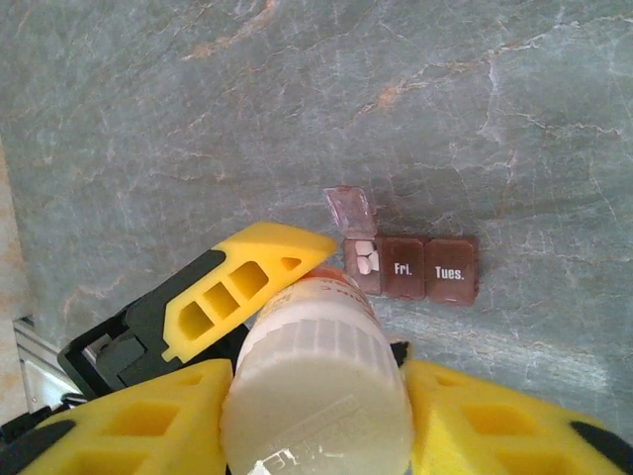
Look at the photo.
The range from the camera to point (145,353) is 0.13m.
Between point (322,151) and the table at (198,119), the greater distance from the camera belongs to the table at (198,119).
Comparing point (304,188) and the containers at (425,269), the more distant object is point (304,188).
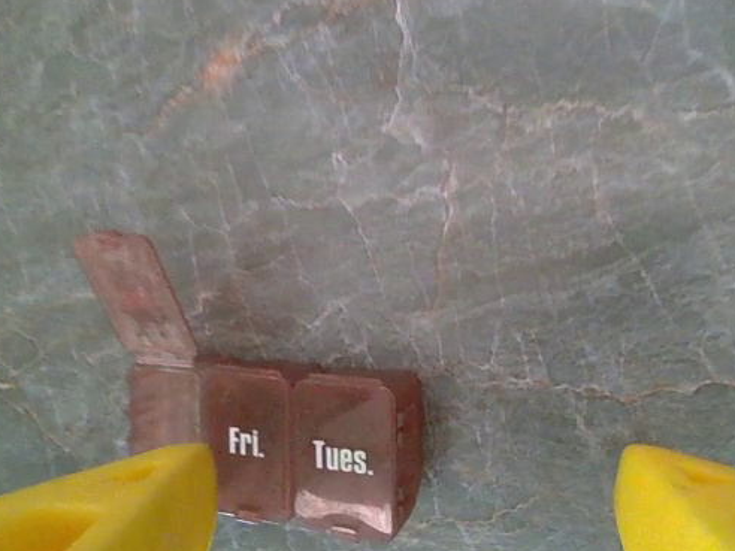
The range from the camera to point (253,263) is 0.18m.
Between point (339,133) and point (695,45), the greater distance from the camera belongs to point (339,133).
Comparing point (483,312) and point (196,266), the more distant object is point (196,266).
